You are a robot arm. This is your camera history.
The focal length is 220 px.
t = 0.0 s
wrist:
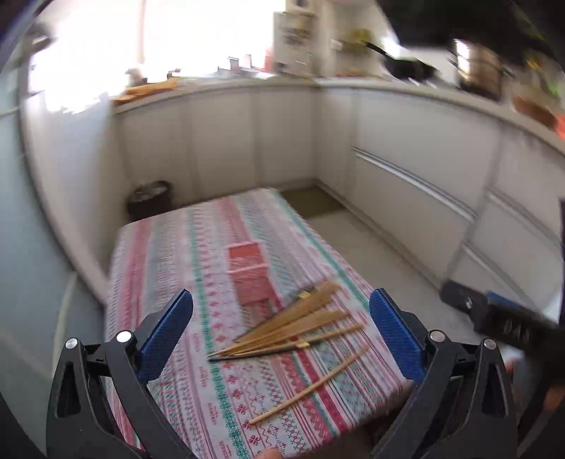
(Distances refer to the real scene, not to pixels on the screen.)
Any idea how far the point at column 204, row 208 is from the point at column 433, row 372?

0.773 metres

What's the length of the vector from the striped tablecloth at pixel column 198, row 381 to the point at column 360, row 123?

1.170 metres

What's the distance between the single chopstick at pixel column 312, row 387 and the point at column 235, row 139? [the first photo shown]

1.251 metres

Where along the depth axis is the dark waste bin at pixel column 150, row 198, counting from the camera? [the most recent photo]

0.913 metres

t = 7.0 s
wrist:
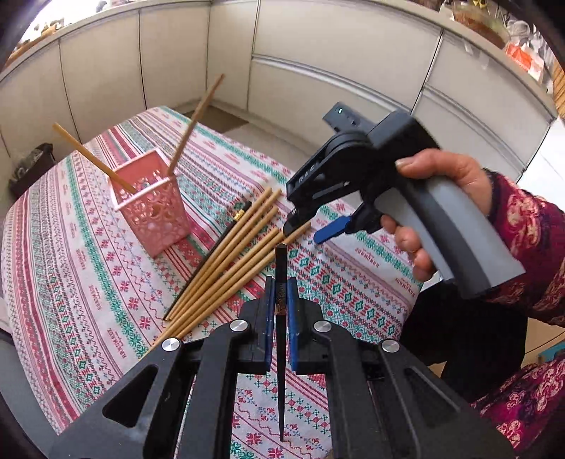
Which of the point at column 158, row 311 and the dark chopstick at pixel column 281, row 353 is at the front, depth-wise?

the dark chopstick at pixel column 281, row 353

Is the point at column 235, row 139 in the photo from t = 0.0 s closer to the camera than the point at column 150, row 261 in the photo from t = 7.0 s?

no

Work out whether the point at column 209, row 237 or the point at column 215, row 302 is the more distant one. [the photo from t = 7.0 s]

the point at column 209, row 237

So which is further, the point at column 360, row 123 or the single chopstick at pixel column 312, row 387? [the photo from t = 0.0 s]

the point at column 360, row 123

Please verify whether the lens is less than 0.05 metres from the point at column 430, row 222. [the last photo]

no

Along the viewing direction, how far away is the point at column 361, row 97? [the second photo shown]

0.621 metres

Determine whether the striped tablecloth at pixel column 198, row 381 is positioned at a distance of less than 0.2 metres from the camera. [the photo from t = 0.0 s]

no

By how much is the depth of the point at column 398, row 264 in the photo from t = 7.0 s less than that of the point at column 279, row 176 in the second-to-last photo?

1.161 metres

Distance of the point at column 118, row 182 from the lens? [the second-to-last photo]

0.862 metres

